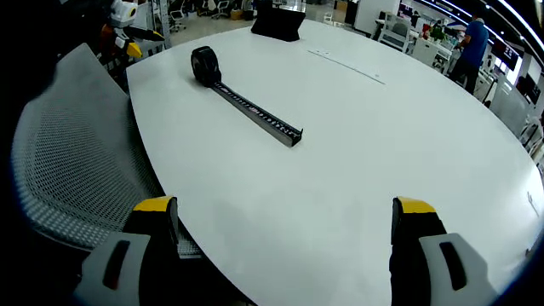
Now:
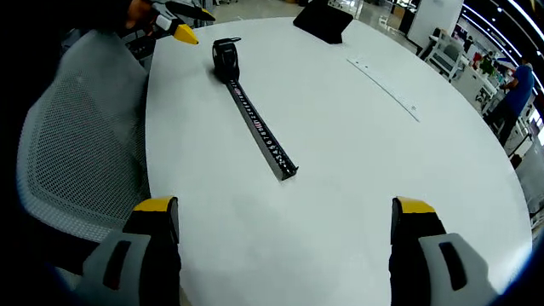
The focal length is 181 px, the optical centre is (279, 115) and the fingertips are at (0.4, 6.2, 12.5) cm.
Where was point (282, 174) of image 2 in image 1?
[291, 140]
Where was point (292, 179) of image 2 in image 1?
[300, 143]
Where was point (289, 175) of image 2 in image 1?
[297, 139]
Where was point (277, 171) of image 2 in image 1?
[285, 139]
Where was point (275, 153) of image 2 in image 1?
[278, 126]
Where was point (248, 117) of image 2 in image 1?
[241, 106]
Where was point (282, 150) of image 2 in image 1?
[283, 122]
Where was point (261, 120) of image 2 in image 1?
[255, 106]
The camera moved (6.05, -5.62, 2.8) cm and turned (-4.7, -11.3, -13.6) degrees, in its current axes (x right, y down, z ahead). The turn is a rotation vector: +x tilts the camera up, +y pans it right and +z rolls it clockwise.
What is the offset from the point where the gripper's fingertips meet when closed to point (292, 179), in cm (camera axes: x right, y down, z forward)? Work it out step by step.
Same point in image 1: (300, 143)
Lens distortion: small
Corrected for the turn = (300, 143) rotated by (4.7, 11.3, 13.6) degrees = (331, 137)
Disparity in y = 137 - 179 = -42 px
Pixels from centre = 137 - 115 = 22 px
Depth = (focal length · move down - pixels from centre · move ahead) / disparity = (181 · (-5.62) - 22 · 2.8) / (-42) = (-1017.22 - 61.6) / (-42) = -1078.82 / (-42) = 25.7 cm
Right of the camera ≈ 2.0 cm
Down from the camera ≈ 9.5 cm
Offset = (right, down, depth) - fingertips = (2.0, 9.5, 25.7) - (0.4, 6.2, 12.5) = (1.6, 3.3, 13.2) cm
Between the fingers? no
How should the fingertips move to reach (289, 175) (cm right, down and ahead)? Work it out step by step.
Same point in image 1: (297, 139)
Lens distortion: small
Corrected for the turn = (297, 139) rotated by (4.7, 11.3, 13.6) degrees = (329, 133)
Disparity in y = 133 - 175 = -42 px
Pixels from centre = 133 - 115 = 18 px
Depth = (focal length · move down - pixels from centre · move ahead) / disparity = (181 · (-5.62) - 18 · 2.8) / (-42) = (-1017.22 - 50.4) / (-42) = -1067.62 / (-42) = 25.4 cm
Right of the camera ≈ 1.6 cm
Down from the camera ≈ 8.7 cm
Offset = (right, down, depth) - fingertips = (1.6, 8.7, 25.4) - (0.4, 6.2, 12.5) = (1.2, 2.5, 12.9) cm
Between the fingers? no
